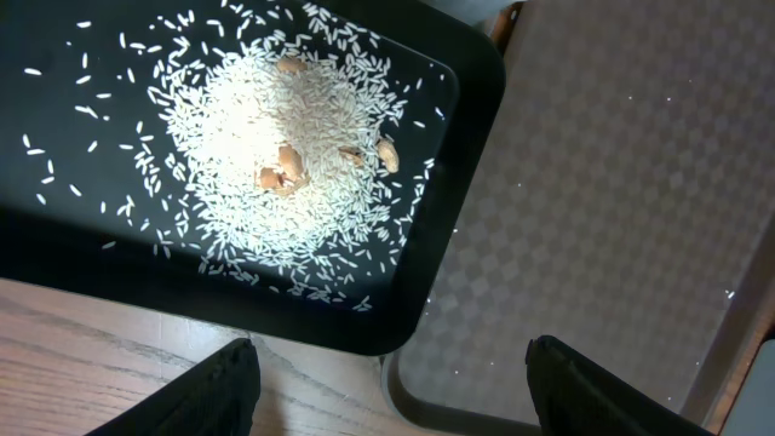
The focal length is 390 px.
1. Tell me which way, left or right, the TCP should go for the black tray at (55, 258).
A: left
B: right
A
2. What advance is still needed to bring the fingertips level with the black tray?
A: 6.4 cm
B: 10.0 cm
B
